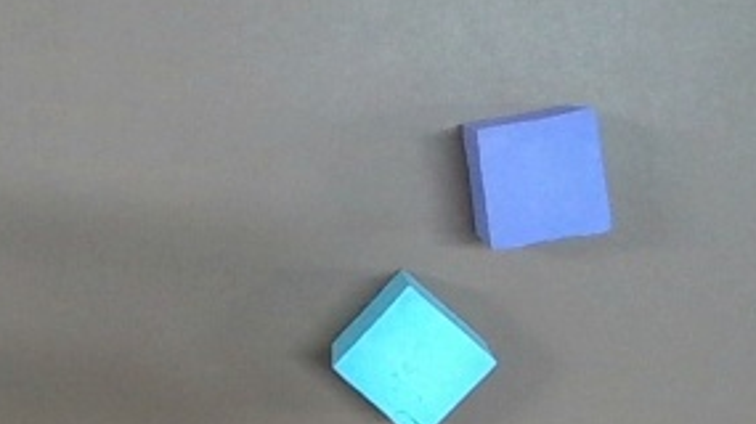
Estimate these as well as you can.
Operator: Which direction, left or right in the image, do you nudge the purple block at (537, 162) to move it nearer the light blue block at (407, 353)?
Robot: left
Operator: Knock the light blue block at (407, 353) into the purple block at (537, 162): which way does the purple block at (537, 162) go on camera, left or right?
Robot: right
Operator: If you convert top-origin pixel y to y-up coordinates using y' = height - y, which has the larger y', the purple block at (537, 162) or the light blue block at (407, 353)?
Robot: the purple block
